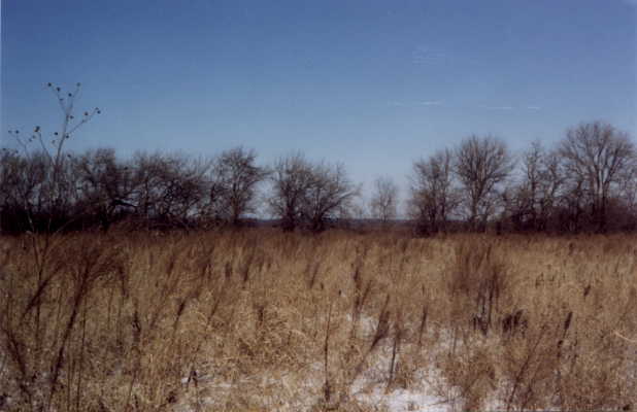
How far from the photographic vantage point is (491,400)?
7.76ft

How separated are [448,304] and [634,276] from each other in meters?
3.43

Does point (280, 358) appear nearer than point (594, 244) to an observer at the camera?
Yes

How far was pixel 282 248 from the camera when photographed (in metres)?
7.50

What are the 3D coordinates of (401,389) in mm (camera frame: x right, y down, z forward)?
(637, 1412, 2688)

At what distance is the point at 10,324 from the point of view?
2.64 m

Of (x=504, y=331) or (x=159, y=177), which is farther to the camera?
(x=159, y=177)

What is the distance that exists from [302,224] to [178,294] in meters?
23.3

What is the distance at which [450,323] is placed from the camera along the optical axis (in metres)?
3.88

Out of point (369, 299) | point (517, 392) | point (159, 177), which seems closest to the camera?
point (517, 392)

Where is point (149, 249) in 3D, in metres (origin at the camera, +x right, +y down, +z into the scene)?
(-2.38, 0.62, 4.94)

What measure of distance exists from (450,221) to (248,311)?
19.7 metres

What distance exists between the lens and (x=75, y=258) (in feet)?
10.2

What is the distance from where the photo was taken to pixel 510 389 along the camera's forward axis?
2490 mm

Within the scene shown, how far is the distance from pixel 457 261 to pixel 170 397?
437cm

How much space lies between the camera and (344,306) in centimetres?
442

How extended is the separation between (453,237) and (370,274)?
6.16 metres

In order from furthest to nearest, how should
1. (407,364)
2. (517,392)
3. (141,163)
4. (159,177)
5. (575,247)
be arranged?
(141,163)
(159,177)
(575,247)
(407,364)
(517,392)

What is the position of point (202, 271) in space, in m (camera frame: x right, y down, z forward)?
(-1.37, 0.77, 4.14)

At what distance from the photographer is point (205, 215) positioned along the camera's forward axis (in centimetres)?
662

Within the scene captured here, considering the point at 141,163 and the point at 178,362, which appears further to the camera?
the point at 141,163

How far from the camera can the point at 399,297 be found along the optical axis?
175 inches

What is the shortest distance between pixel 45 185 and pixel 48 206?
232 mm
